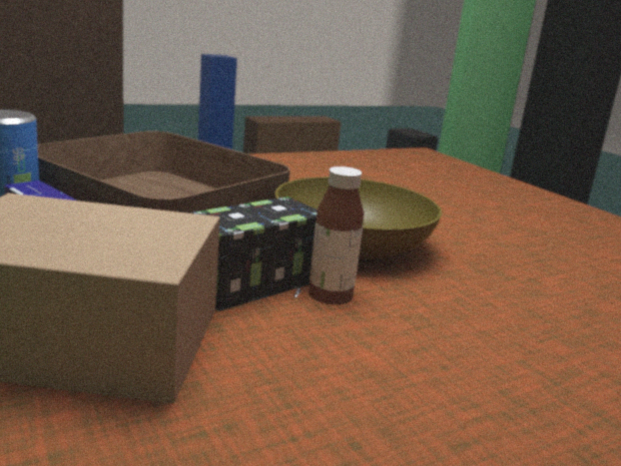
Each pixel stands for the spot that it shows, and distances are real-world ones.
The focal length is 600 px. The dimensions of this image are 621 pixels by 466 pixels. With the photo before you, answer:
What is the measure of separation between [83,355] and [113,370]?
0.02 m

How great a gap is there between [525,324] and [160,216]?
14.19 inches

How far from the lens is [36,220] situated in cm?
46.8

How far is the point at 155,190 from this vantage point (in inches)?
33.95

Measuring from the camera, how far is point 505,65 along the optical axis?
5.908 ft

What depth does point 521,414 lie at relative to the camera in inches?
17.82

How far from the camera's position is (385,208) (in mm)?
801

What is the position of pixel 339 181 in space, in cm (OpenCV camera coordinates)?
(2.7, -4.8, 55.3)

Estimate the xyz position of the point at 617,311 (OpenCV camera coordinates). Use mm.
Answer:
(320, 82, 638)

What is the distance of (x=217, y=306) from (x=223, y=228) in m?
0.07

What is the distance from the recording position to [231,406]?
42.5 cm

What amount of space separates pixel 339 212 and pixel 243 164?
333 mm

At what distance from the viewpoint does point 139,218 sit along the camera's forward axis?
49.4 cm

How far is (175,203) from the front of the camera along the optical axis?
0.63m

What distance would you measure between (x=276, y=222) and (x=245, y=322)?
0.10 meters

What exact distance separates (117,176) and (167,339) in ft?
1.84

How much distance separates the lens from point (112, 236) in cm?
45.1

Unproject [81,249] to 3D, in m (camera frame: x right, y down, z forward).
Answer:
(-0.162, 0.012, 0.423)
